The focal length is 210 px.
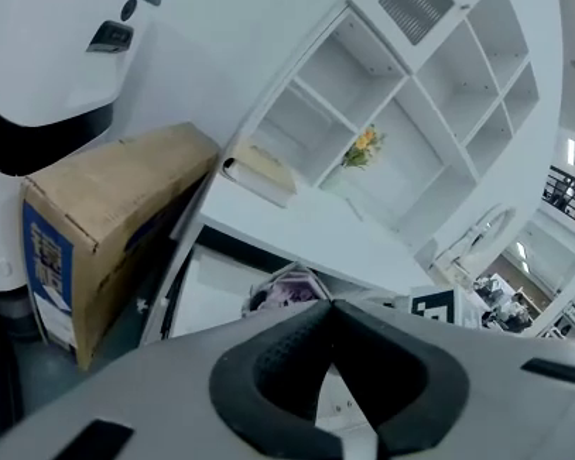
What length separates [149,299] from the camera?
892 millimetres

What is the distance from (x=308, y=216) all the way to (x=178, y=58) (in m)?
0.772

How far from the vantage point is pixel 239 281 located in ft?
1.459

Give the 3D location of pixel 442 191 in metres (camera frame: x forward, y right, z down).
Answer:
(1.014, 0.897, -0.209)

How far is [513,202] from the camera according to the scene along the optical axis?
135.5cm

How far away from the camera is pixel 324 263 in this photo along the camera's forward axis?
1.367ft

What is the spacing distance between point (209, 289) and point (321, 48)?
860mm

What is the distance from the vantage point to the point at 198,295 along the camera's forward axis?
0.362 meters

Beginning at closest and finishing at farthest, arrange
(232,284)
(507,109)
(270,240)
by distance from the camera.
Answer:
(270,240) < (232,284) < (507,109)

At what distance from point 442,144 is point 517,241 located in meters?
5.792

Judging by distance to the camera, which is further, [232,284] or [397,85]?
[397,85]

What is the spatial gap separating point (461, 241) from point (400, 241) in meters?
0.951

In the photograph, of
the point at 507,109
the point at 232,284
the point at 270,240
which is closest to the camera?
the point at 270,240

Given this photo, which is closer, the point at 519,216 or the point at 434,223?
the point at 434,223

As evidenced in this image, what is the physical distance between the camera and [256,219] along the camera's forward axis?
0.391 meters

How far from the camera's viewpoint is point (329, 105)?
0.570 m

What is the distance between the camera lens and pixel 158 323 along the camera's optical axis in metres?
0.461

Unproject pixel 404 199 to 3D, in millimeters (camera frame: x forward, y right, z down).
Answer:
(1141, 701, -173)

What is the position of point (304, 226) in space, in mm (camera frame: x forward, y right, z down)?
(489, 38, -8)

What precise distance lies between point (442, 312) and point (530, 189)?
8.601ft

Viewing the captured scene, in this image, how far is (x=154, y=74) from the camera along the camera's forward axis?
651mm

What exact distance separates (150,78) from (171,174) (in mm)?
549

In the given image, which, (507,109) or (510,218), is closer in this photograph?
(507,109)
